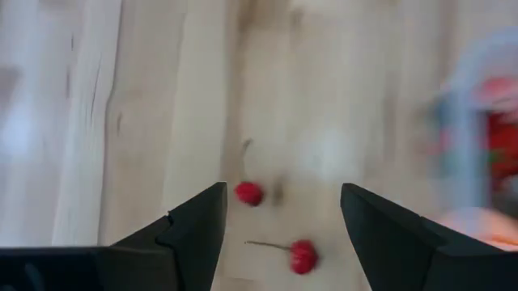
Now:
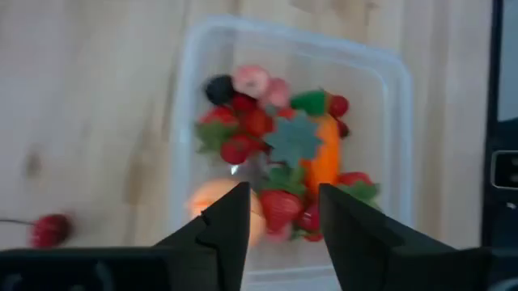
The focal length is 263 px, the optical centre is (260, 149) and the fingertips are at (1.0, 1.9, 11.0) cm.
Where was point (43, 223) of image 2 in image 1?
[296, 248]
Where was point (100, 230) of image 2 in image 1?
[339, 255]
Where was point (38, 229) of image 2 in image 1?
[295, 254]
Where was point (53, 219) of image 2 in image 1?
[303, 244]
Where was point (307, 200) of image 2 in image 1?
out of view
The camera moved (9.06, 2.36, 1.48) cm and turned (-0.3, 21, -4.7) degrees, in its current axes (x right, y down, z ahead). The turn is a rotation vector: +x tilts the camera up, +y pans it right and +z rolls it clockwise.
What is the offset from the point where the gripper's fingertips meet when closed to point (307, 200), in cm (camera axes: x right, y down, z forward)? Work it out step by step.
Match in image 1: out of view, so can't triangulate
Depth ≈ 21.3 cm
Right of the camera = (x - centre x) × depth / focal length = (307 - 260) × 21.3 / 263 = 3.8 cm
Down from the camera = (y - centre y) × depth / focal length = (200 - 149) × 21.3 / 263 = 4.1 cm
From the fingertips = (right, down, depth) - fingertips = (3.8, 4.1, 21.3) - (1.0, 1.9, 11.0) = (2.8, 2.2, 10.3) cm
Between the fingers? no
